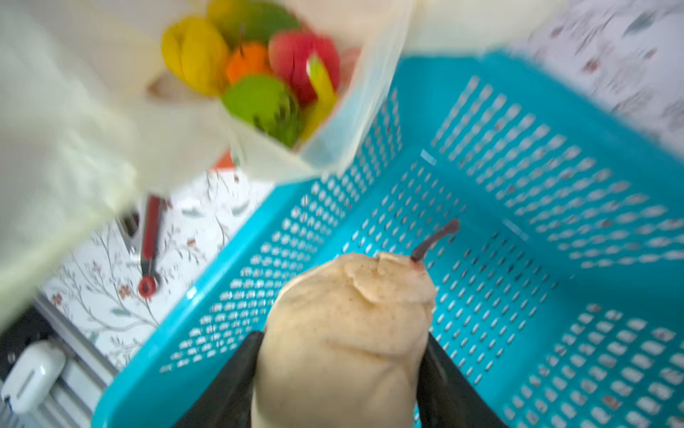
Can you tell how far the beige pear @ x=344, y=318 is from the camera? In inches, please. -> 3.0 in
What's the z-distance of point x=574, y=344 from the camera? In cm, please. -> 19.0 cm
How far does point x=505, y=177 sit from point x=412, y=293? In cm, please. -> 16.8 cm
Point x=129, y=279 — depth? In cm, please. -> 27.8 cm
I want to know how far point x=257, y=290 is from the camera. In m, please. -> 0.196 m
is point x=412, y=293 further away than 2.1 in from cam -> yep
